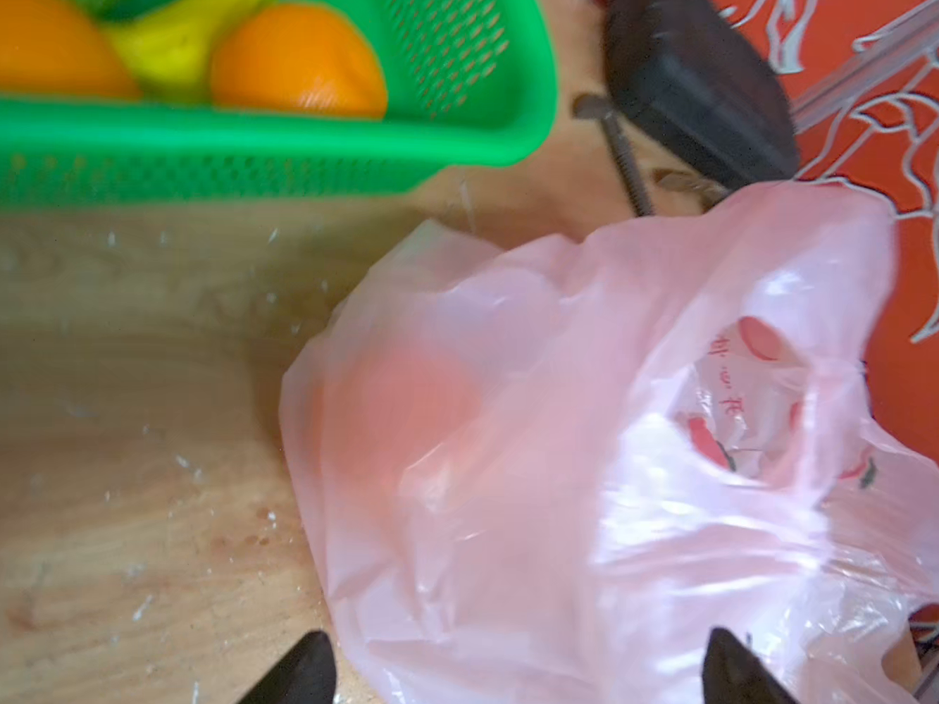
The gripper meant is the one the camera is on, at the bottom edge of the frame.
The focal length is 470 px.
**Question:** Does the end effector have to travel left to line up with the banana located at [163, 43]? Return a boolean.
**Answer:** true

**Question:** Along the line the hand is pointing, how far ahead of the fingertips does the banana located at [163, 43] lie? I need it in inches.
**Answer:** 6.6 in

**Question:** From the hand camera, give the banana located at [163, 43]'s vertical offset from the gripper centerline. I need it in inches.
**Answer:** up: 4.6 in

